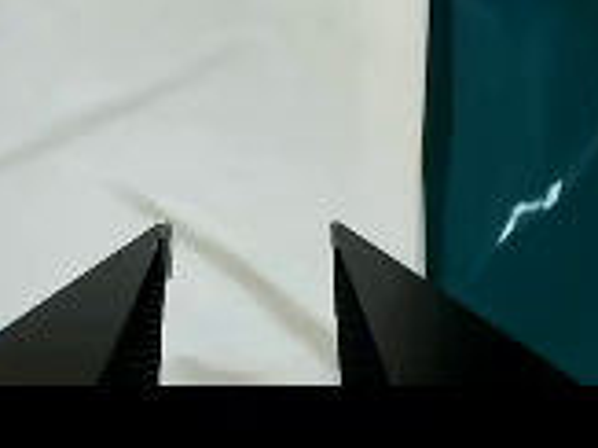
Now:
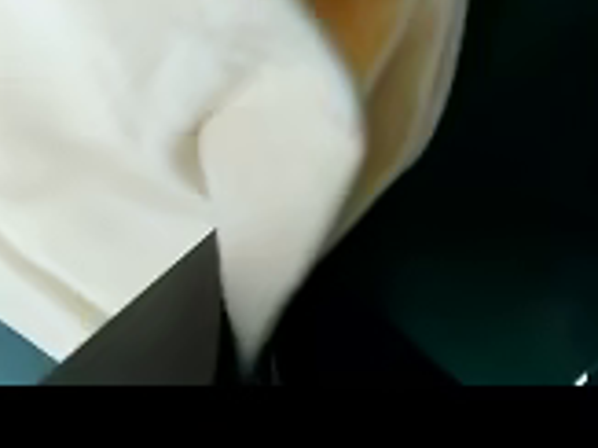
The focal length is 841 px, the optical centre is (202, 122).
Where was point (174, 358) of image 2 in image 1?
on the gripper
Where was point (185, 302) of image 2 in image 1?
on the gripper
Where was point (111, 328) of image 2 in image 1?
on the gripper
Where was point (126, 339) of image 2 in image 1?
on the gripper
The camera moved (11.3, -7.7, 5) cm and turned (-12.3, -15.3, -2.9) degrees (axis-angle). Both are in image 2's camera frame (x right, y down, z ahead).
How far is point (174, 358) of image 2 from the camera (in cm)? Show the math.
Same point in image 1: it moves with the camera, so can't triangulate
Estimated depth ≈ 11.1 cm
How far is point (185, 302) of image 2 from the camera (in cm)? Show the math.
Same point in image 1: it moves with the camera, so can't triangulate
Estimated depth ≈ 12.8 cm
